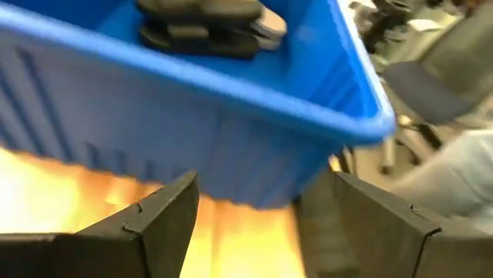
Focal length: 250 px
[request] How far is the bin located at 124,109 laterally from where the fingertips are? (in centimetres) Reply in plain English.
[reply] Compared with the fingertips, the bin located at 124,109 sits off to the side by 11.9 centimetres left.
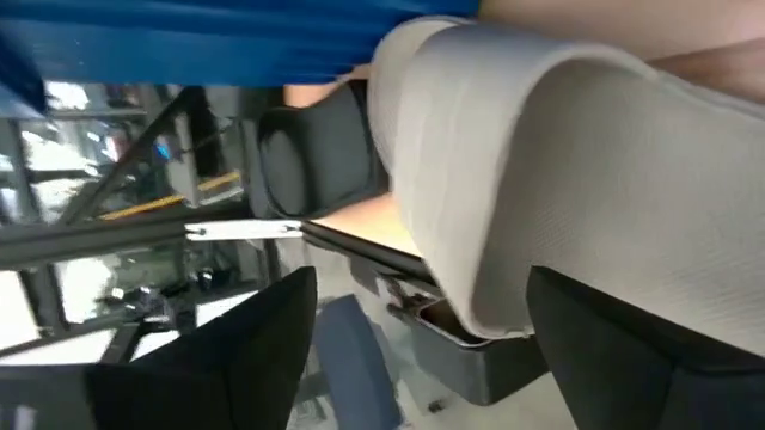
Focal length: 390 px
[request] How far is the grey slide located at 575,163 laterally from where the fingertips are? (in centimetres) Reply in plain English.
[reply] Compared with the fingertips, the grey slide located at 575,163 sits off to the side by 5.9 centimetres right.
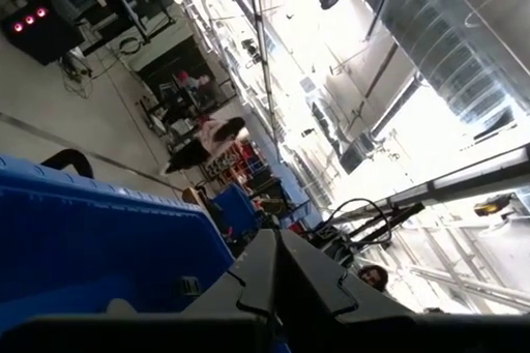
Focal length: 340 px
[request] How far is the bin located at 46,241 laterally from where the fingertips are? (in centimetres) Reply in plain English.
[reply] Compared with the fingertips, the bin located at 46,241 sits off to the side by 19.4 centimetres left.
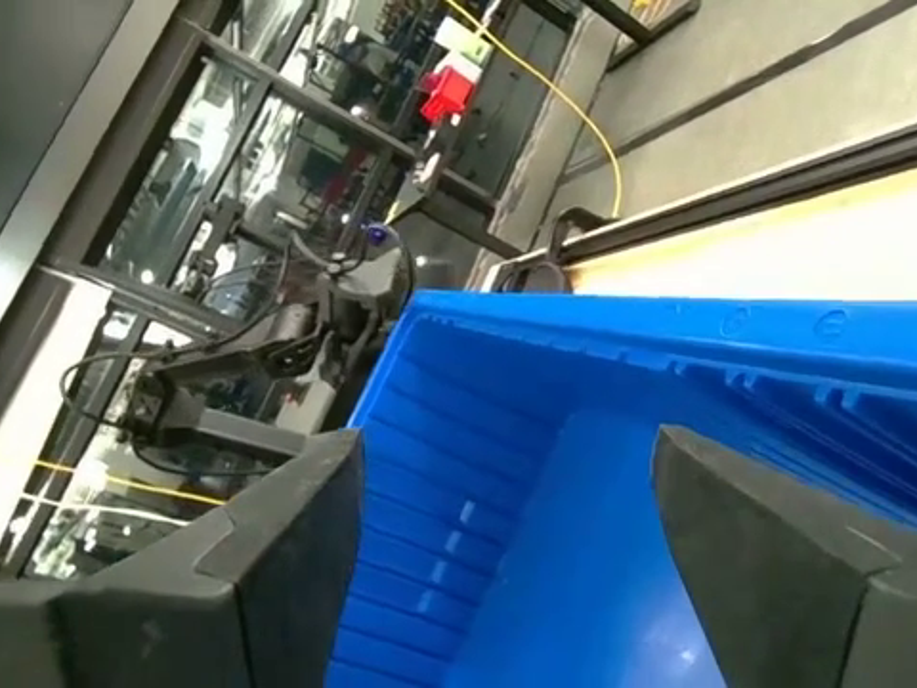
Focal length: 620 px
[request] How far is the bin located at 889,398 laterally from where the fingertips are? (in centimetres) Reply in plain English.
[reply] Compared with the fingertips, the bin located at 889,398 sits off to the side by 8.9 centimetres right.
